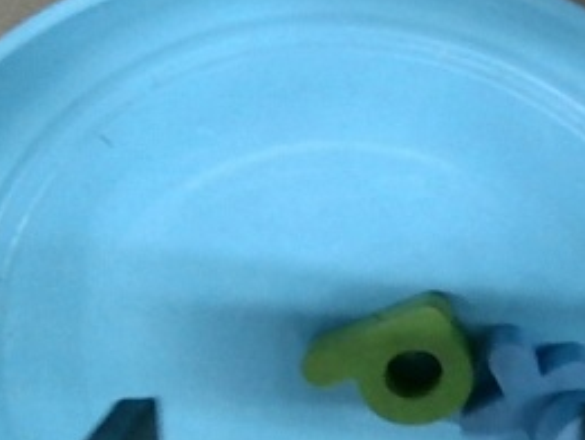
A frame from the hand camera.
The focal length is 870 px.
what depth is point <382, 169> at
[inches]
6.8 in from the camera.
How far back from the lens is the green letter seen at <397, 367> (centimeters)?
It's about 18.3 cm away.
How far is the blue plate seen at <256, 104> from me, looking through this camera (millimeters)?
It's roughly 172 mm from the lens.
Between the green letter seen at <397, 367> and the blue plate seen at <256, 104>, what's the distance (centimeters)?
Roughly 6.2 cm in a straight line.
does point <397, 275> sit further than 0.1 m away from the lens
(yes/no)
Yes
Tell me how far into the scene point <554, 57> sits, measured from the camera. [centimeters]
14.5 cm.
